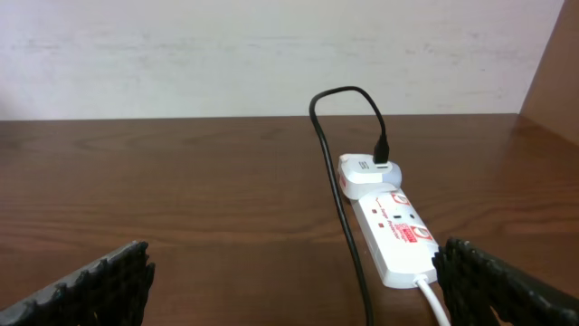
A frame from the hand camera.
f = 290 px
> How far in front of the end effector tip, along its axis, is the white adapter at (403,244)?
around 0.154 m
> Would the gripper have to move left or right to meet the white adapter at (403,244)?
right
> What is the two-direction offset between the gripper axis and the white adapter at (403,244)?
0.112 m to the right, 0.120 m down
